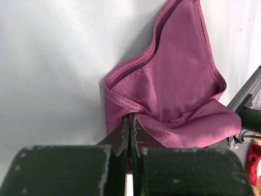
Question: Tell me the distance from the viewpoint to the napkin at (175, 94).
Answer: The camera is 0.21 metres from the napkin at (175, 94).

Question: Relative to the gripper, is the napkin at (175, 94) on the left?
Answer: No.

